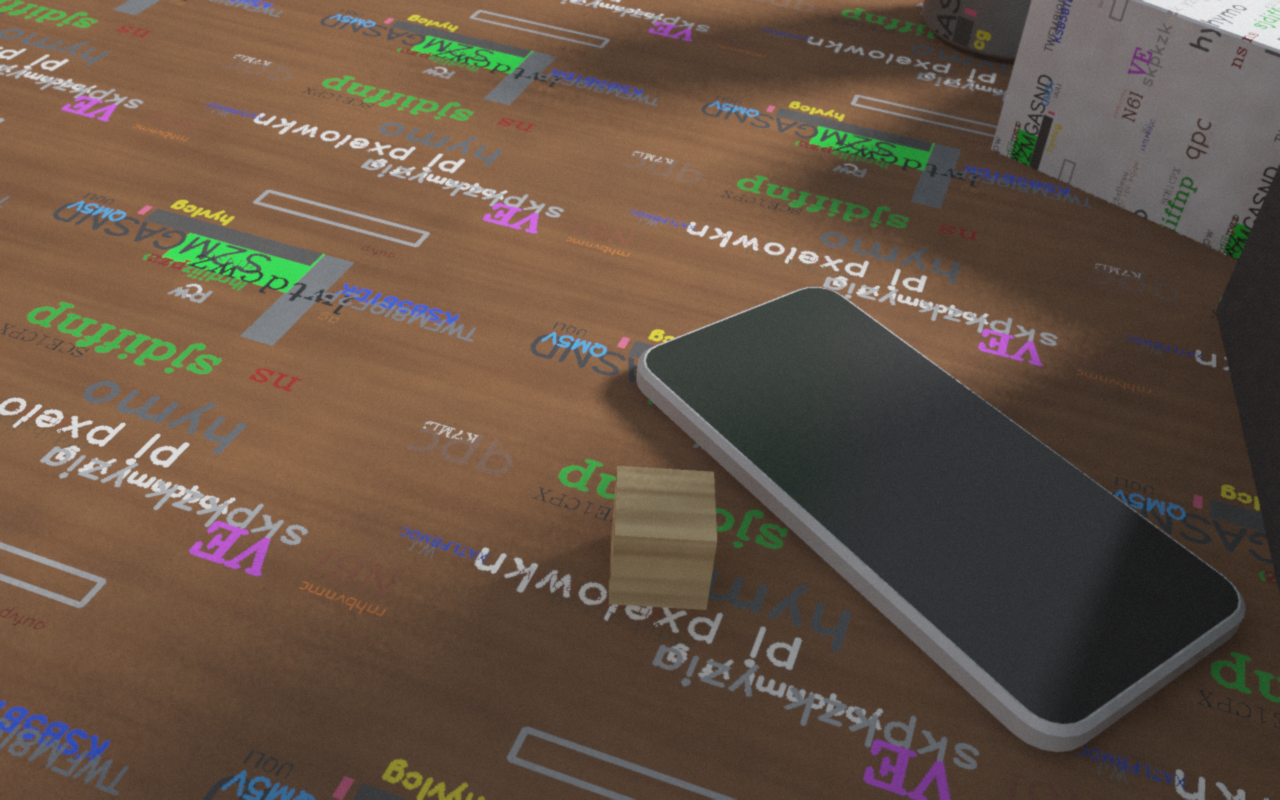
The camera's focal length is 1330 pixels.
Q: Under 0.6 metres from the camera, the point at <1131, 143>?
A: yes
Q: Which has the lower depth value, the point at <806, 106> or the phone at <946, 514>? Use a full sentence.
A: Measured from the camera, the closer of the point at <806, 106> and the phone at <946, 514> is the phone at <946, 514>.
Q: Depth estimate for the cube at <662, 538>, please. Answer in a sentence.
A: The distance between the camera and the cube at <662, 538> comes out to 0.281 metres.
Q: Farther one, the point at <721, 457> or the point at <829, 242>? Use a full sentence.
A: Between the point at <721, 457> and the point at <829, 242>, the more distant from the lens is the point at <829, 242>.
